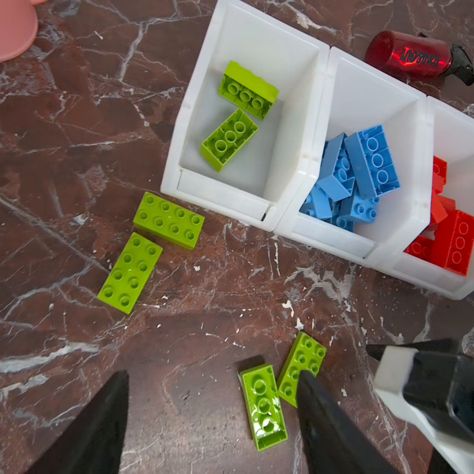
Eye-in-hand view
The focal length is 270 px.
fingertip approach distance the lime green lego @ 259,384: 11.1 cm
lateral correction for the lime green lego @ 259,384: right
